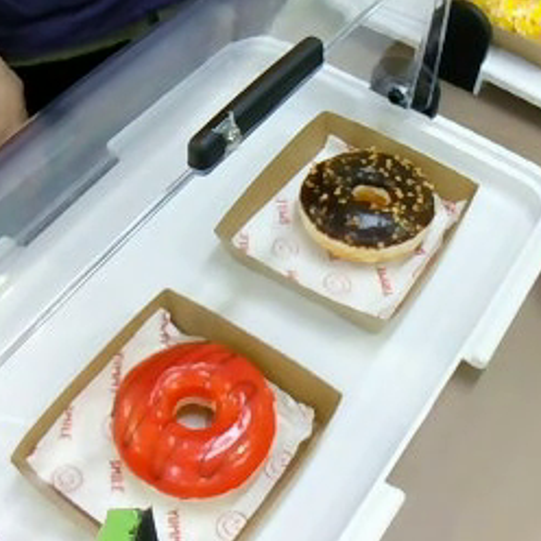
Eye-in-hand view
Q: What's the actual width across the donut @ <182, 461>?
A: About 3.5 inches.
Q: I want to know how far the donut @ <182, 461> is from the camera.
A: About 16.0 inches.
